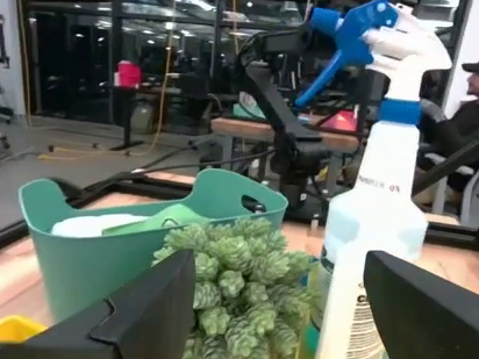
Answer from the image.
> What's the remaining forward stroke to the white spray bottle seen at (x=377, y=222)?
18.9 centimetres
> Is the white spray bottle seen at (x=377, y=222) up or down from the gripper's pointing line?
down
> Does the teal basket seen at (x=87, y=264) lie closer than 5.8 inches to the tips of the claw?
no
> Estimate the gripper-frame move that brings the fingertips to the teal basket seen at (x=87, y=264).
15.0 centimetres to the left; 10.3 centimetres down; 18.5 centimetres forward
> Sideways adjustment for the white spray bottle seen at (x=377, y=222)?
9.2 centimetres to the right
